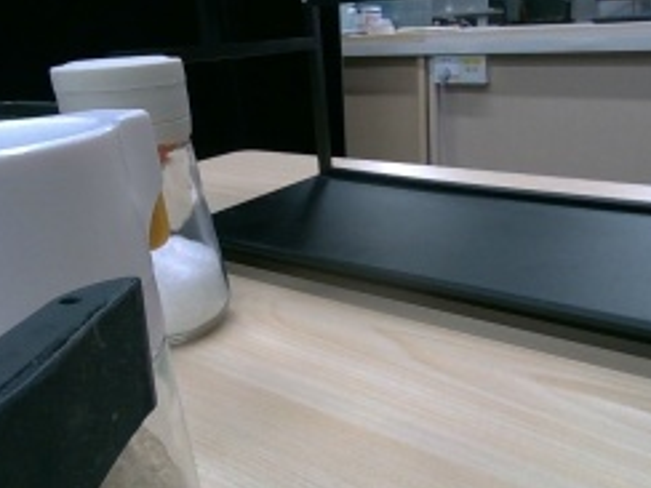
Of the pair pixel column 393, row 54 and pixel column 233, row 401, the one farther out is pixel column 393, row 54.
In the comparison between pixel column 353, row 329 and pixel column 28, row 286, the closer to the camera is pixel column 28, row 286.
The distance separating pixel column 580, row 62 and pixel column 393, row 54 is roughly 43.6 centimeters.
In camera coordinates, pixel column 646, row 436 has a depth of 16.2 centimeters.
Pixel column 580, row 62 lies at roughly 120.7 centimeters from the camera.
